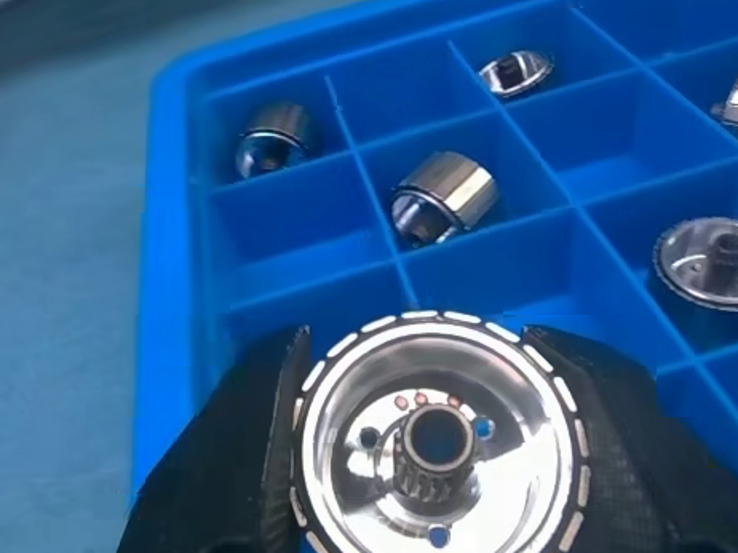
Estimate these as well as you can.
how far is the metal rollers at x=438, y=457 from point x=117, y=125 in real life 33.6 cm
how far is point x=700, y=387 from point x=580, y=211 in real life 6.0 cm
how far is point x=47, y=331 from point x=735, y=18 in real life 28.9 cm
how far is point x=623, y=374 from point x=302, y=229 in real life 16.2 cm
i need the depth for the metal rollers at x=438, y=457 7.9 cm
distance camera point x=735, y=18 23.5 cm
